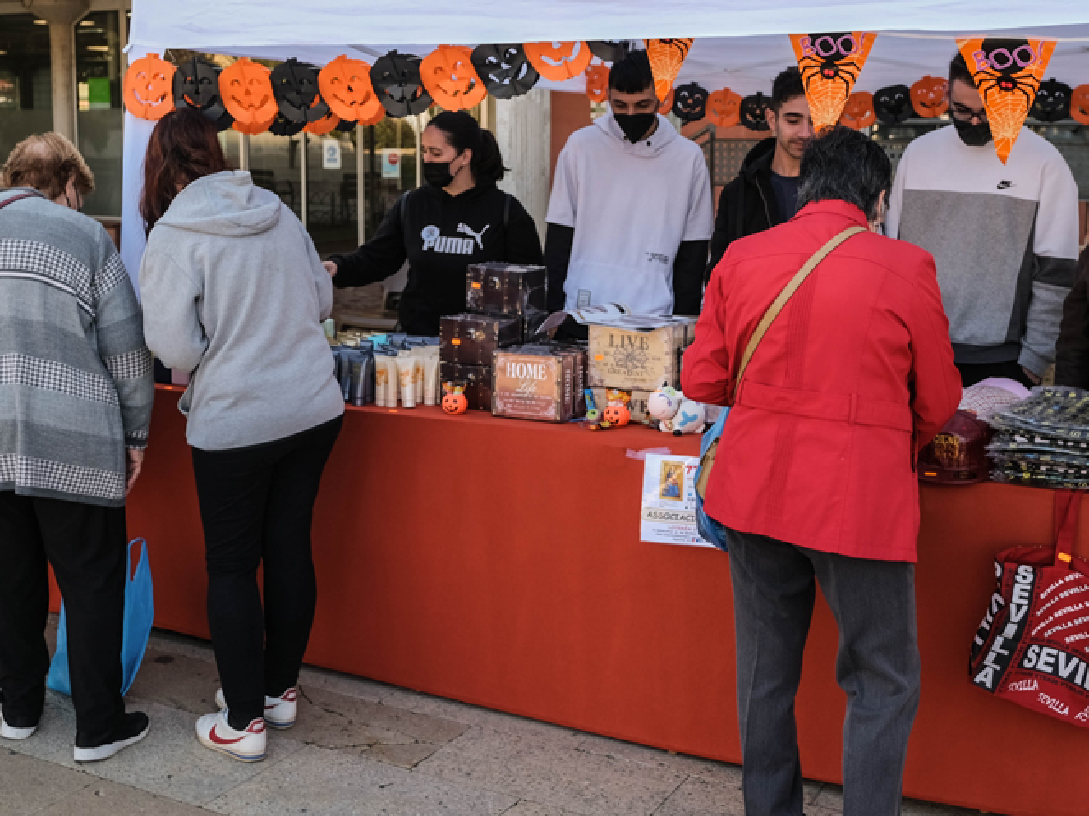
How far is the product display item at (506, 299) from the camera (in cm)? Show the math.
Endpoints: (466, 297), (545, 297)
Real size ≈ 26.1 cm
Size in the image = 545 − 466 = 79 px
Focal length ≈ 1330 px
Depth = focal length × real size / size in the image = 1330 × 26.1 / 79 = 439.4 cm
